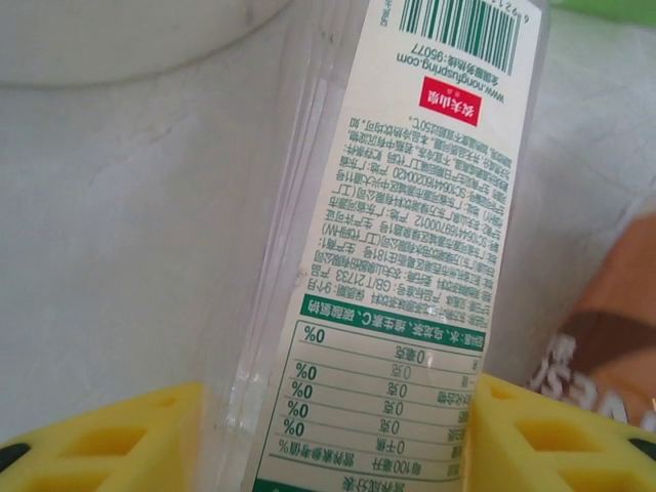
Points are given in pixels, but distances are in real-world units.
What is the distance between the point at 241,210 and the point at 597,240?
0.441 ft

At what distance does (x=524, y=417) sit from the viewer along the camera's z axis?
7.0 cm

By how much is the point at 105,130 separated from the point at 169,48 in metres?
0.034

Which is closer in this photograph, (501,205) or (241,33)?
(501,205)

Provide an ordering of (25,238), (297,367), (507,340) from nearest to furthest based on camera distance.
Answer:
1. (297,367)
2. (25,238)
3. (507,340)

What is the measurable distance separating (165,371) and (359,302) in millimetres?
83

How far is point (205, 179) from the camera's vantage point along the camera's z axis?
13.2 centimetres

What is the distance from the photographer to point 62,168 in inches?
4.94

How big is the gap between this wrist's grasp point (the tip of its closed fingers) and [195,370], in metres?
0.052

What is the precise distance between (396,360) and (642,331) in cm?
6.0

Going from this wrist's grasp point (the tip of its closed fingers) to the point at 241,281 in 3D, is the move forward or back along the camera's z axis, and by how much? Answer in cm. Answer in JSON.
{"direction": "forward", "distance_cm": 3.8}

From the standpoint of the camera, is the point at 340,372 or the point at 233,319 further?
the point at 233,319

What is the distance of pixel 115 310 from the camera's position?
123 millimetres

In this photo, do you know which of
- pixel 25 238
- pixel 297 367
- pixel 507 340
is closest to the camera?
pixel 297 367

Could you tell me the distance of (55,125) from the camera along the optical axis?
4.98 inches

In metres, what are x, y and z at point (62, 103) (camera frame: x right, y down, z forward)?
(-0.083, -0.046, 0.127)

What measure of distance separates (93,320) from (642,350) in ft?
0.470

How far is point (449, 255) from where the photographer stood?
72mm

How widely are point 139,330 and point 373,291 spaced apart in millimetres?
87

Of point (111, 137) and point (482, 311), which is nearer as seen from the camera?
point (482, 311)

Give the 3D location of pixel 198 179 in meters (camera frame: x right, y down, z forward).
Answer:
(-0.041, -0.022, 0.132)

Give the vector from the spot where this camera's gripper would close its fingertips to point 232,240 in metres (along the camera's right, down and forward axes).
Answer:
(-0.030, -0.037, 0.039)

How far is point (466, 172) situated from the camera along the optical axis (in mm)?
73

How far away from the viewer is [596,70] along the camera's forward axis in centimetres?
16.2

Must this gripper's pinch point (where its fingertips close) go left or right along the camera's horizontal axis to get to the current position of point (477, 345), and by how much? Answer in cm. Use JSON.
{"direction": "right", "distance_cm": 2.8}

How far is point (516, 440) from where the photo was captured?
6.3cm

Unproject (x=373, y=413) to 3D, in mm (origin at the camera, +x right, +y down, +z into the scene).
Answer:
(9, 28, 67)
